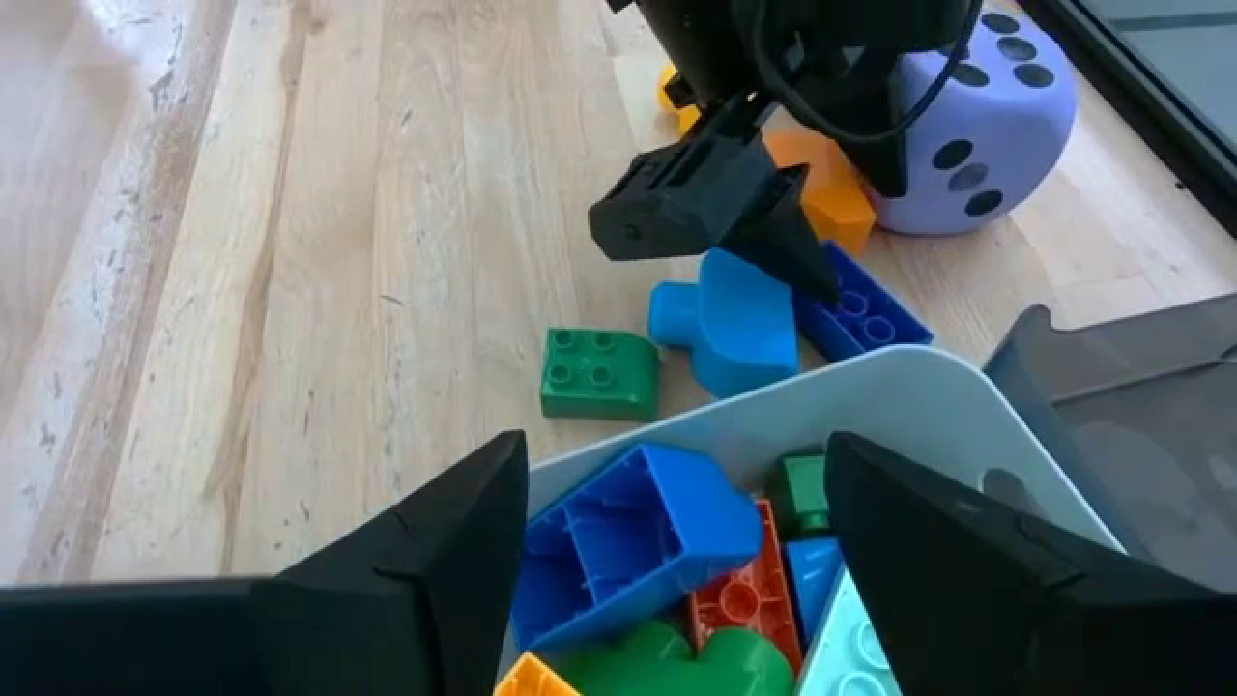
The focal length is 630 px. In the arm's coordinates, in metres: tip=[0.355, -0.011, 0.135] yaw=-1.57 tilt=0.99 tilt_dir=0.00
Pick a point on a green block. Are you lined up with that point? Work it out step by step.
Green block: at (803, 490)
Spot straight below the gripper: (661, 565)
Offset right in the picture ≈ 0.050 m
Offset up in the picture ≈ 0.036 m
Picture right, in the arm's axes = (cos(yaw), sin(yaw)) = (cos(-1.57), sin(-1.57)) = (0.001, -1.000)
Picture up, in the arm's axes = (-sin(yaw), cos(yaw)) = (1.000, 0.001)
Move = offset right × picture right + offset up × picture up = 0.050 × (0.001, -1.000) + 0.036 × (1.000, 0.001) = (0.036, -0.050) m
Goal = tip + move = (0.355, -0.011) + (0.036, -0.050) = (0.391, -0.061) m
Length of the move = √(0.036² + (-0.050)²) = 0.062 m
Lined up (within 0.02 m)? 0.062 ≥ 0.02, so no
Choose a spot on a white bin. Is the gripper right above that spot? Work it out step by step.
White bin: at (928, 418)
Spot straight below the gripper: (661, 565)
Offset right in the picture ≈ 0.088 m
Offset up in the picture ≈ 0.051 m
Picture right, in the arm's axes = (cos(yaw), sin(yaw)) = (cos(-1.57), sin(-1.57)) = (0.001, -1.000)
Picture up, in the arm's axes = (-sin(yaw), cos(yaw)) = (1.000, 0.001)
Move = offset right × picture right + offset up × picture up = 0.088 × (0.001, -1.000) + 0.051 × (1.000, 0.001) = (0.051, -0.088) m
Goal = tip + move = (0.355, -0.011) + (0.051, -0.088) = (0.406, -0.099) m
Length of the move = √(0.051² + (-0.088)²) = 0.102 m
Lined up (within 0.02 m)? 0.102 ≥ 0.02, so no
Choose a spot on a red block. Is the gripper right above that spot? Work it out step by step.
Red block: at (745, 592)
Spot straight below the gripper: (661, 565)
Offset right in the picture ≈ 0.027 m
Offset up in the picture ≈ 0.003 m
Picture right, in the arm's axes = (cos(yaw), sin(yaw)) = (cos(-1.57), sin(-1.57)) = (0.001, -1.000)
Picture up, in the arm's axes = (-sin(yaw), cos(yaw)) = (1.000, 0.001)
Move = offset right × picture right + offset up × picture up = 0.027 × (0.001, -1.000) + 0.003 × (1.000, 0.001) = (0.003, -0.027) m
Goal = tip + move = (0.355, -0.011) + (0.003, -0.027) = (0.358, -0.038) m
Length of the move = √(0.003² + (-0.027)²) = 0.027 m
Lined up (within 0.02 m)? 0.027 ≥ 0.02, so no
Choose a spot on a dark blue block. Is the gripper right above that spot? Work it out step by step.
Dark blue block: at (863, 308)
Spot straight below the gripper: (661, 565)
Offset right in the picture ≈ 0.091 m
Offset up in the picture ≈ 0.122 m
Picture right, in the arm's axes = (cos(yaw), sin(yaw)) = (cos(-1.57), sin(-1.57)) = (0.001, -1.000)
Picture up, in the arm's axes = (-sin(yaw), cos(yaw)) = (1.000, 0.001)
Move = offset right × picture right + offset up × picture up = 0.091 × (0.001, -1.000) + 0.122 × (1.000, 0.001) = (0.122, -0.091) m
Goal = tip + move = (0.355, -0.011) + (0.122, -0.091) = (0.477, -0.102) m
Length of the move = √(0.122² + (-0.091)²) = 0.152 m
Lined up (within 0.02 m)? 0.152 ≥ 0.02, so no
